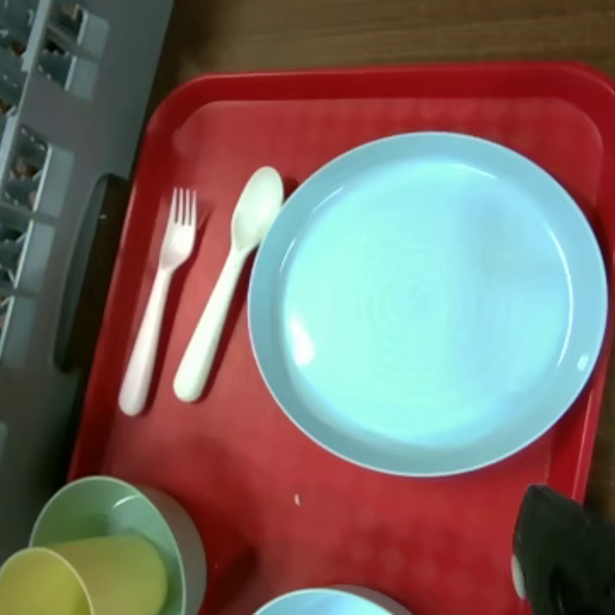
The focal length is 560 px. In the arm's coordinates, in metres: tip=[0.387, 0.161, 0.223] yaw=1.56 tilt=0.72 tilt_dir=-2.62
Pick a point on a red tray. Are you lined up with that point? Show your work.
Red tray: at (310, 521)
Spot straight below the gripper: (418, 438)
Gap right in the picture ≈ -0.063 m
Gap up in the picture ≈ -0.050 m
Picture right, in the arm's axes = (cos(yaw), sin(yaw)) = (cos(1.56), sin(1.56)) = (0.011, 1.000)
Picture up, in the arm's axes = (-sin(yaw), cos(yaw)) = (-1.000, 0.011)
Move = gap right × picture right + gap up × picture up = -0.063 × (0.011, 1.000) + (-0.050) × (-1.000, 0.011) = (0.049, -0.064) m
Goal = tip + move = (0.387, 0.161) + (0.049, -0.064) = (0.436, 0.097) m
Length of the move = √(0.049² + (-0.064)²) = 0.081 m
Lined up (within 0.02 m)? 0.081 ≥ 0.02, so no
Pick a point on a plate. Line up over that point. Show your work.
Plate: at (427, 301)
Spot straight below the gripper: (418, 438)
Gap right in the picture ≈ 0.007 m
Gap up in the picture ≈ 0.073 m
Picture right, in the arm's axes = (cos(yaw), sin(yaw)) = (cos(1.56), sin(1.56)) = (0.011, 1.000)
Picture up, in the arm's axes = (-sin(yaw), cos(yaw)) = (-1.000, 0.011)
Move = gap right × picture right + gap up × picture up = 0.007 × (0.011, 1.000) + 0.073 × (-1.000, 0.011) = (-0.073, 0.008) m
Goal = tip + move = (0.387, 0.161) + (-0.073, 0.008) = (0.314, 0.169) m
Length of the move = √((-0.073)² + 0.008²) = 0.073 m
Lined up before moving (within 0.02 m)? 0.073 ≥ 0.02, so no
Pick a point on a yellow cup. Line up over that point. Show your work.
Yellow cup: at (96, 574)
Spot straight below the gripper: (418, 438)
Gap right in the picture ≈ -0.160 m
Gap up in the picture ≈ -0.073 m
Picture right, in the arm's axes = (cos(yaw), sin(yaw)) = (cos(1.56), sin(1.56)) = (0.011, 1.000)
Picture up, in the arm's axes = (-sin(yaw), cos(yaw)) = (-1.000, 0.011)
Move = gap right × picture right + gap up × picture up = -0.160 × (0.011, 1.000) + (-0.073) × (-1.000, 0.011) = (0.071, -0.161) m
Goal = tip + move = (0.387, 0.161) + (0.071, -0.161) = (0.458, 0.000) m
Length of the move = √(0.071² + (-0.161)²) = 0.176 m
Lined up before moving (within 0.02 m)? 0.176 ≥ 0.02, so no
